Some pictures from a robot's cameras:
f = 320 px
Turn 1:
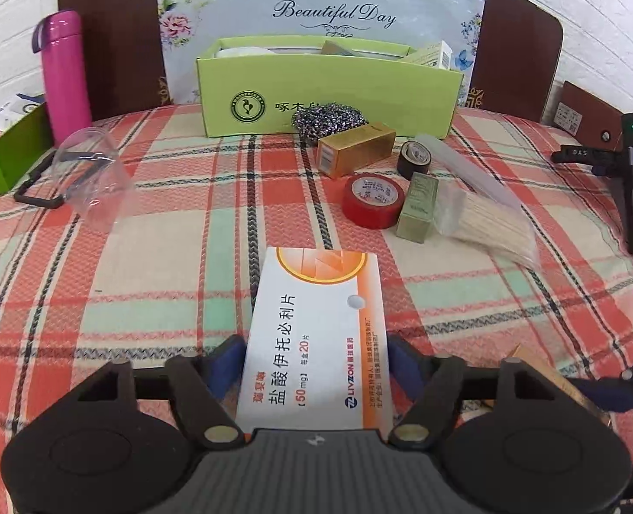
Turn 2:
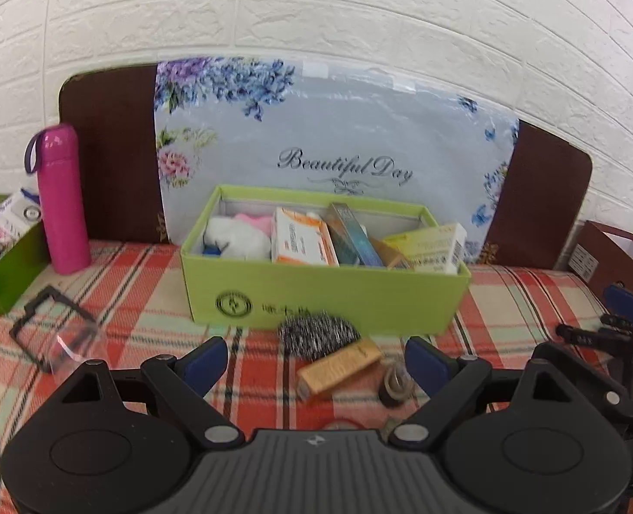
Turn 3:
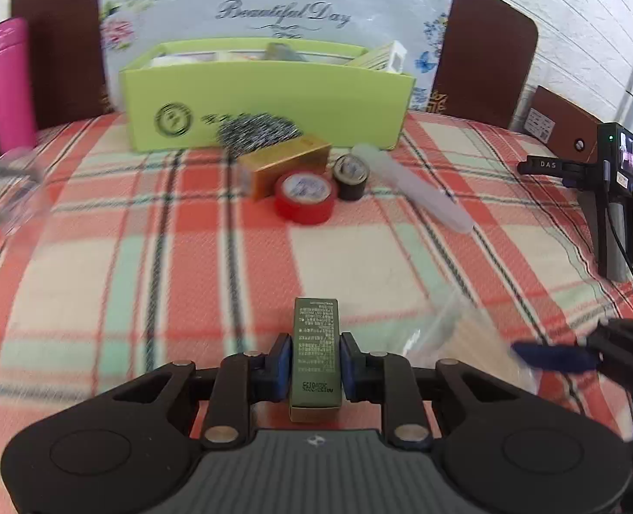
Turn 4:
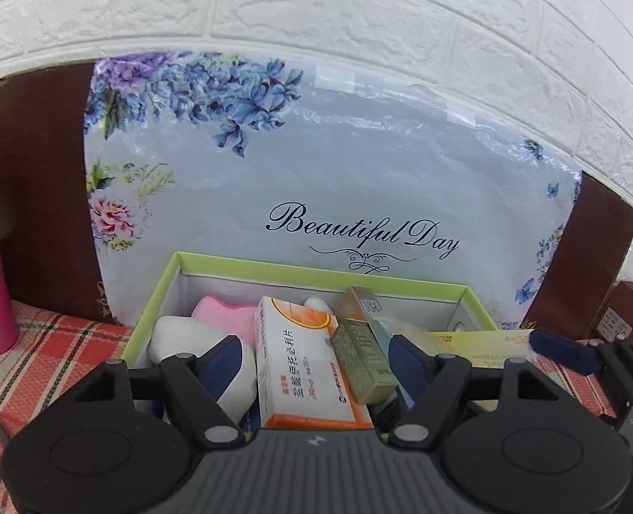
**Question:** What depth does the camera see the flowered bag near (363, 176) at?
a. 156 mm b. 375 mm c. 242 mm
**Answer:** c.

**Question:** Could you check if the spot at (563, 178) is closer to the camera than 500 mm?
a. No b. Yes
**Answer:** b.

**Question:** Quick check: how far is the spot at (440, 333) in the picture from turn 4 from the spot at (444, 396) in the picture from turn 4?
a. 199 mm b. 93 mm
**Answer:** a.

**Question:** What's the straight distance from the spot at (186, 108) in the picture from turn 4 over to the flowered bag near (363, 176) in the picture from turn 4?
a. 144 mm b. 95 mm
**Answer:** a.

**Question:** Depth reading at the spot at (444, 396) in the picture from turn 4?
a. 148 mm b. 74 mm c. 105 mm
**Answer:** b.

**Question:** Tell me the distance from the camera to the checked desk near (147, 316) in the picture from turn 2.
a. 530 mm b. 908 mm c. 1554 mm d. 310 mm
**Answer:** d.

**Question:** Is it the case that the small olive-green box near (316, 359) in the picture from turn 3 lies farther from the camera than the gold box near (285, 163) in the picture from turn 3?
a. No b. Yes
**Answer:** a.

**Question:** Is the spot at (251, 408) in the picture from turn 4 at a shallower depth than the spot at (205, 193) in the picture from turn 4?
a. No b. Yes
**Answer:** b.

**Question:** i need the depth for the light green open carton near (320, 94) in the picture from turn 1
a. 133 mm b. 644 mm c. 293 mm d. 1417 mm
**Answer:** c.

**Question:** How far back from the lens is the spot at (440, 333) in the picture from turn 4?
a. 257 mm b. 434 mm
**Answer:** a.

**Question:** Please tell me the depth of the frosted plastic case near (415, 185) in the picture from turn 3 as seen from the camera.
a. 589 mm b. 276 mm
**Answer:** b.

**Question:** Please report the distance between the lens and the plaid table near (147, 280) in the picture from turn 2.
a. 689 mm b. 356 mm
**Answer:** b.

